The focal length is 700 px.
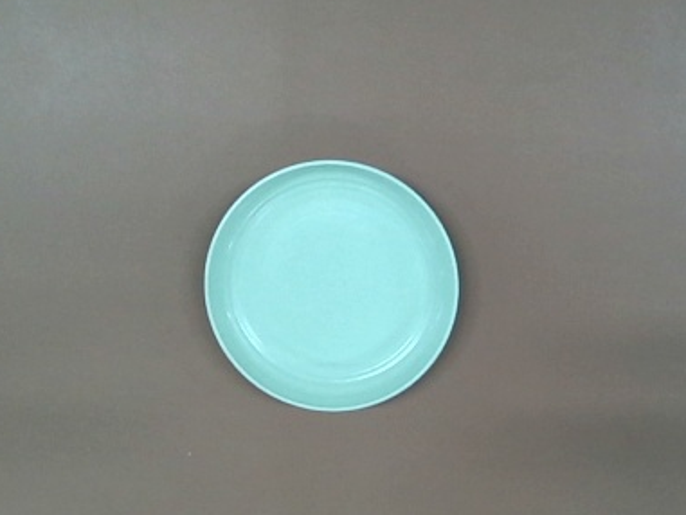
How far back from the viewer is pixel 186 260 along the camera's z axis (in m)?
0.577

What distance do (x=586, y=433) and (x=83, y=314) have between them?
17.02 inches

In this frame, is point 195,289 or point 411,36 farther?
point 195,289

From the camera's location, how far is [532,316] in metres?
0.561

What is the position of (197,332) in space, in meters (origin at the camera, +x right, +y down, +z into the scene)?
(-0.120, 0.063, 0.584)

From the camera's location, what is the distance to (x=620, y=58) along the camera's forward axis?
53.1 centimetres

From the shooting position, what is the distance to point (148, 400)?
595 millimetres

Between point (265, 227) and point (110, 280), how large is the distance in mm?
138

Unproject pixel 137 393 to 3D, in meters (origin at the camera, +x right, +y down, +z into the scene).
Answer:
(-0.173, 0.116, 0.595)

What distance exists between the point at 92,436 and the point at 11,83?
0.297 meters

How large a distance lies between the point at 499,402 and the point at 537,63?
27.4 cm

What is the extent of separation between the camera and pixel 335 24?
1.787 ft

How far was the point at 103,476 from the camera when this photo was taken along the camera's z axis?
607 millimetres

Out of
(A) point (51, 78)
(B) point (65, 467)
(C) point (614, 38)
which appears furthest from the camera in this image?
(B) point (65, 467)

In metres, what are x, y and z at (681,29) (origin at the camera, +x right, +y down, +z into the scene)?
(0.259, -0.174, 0.525)

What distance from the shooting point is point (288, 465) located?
0.593 metres

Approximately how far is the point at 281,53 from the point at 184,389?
28.6 centimetres

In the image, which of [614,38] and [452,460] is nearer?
[614,38]

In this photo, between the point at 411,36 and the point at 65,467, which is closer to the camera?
the point at 411,36

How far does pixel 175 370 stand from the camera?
59.0cm

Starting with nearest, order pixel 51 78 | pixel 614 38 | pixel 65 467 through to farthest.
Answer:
pixel 614 38 → pixel 51 78 → pixel 65 467

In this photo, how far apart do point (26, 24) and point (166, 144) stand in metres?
0.141

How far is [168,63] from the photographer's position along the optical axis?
558 mm
